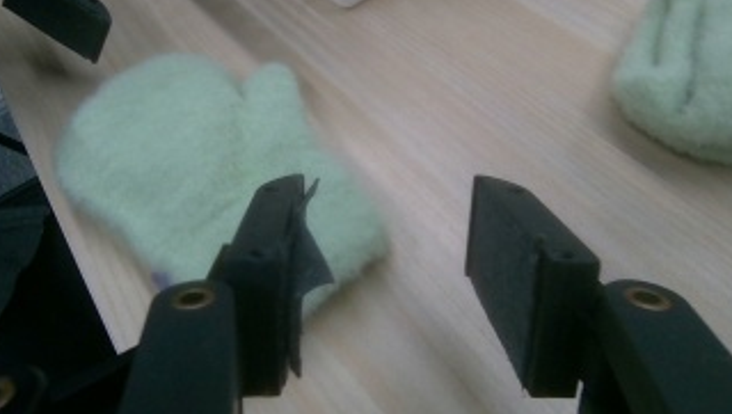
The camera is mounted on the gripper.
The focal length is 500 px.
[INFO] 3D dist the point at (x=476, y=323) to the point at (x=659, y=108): 8.2 centimetres
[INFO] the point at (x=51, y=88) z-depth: 20.8 centimetres
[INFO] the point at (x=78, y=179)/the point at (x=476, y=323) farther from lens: the point at (x=78, y=179)
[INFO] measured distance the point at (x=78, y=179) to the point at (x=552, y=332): 15.0 centimetres
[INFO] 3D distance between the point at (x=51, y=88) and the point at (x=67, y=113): 2.1 centimetres
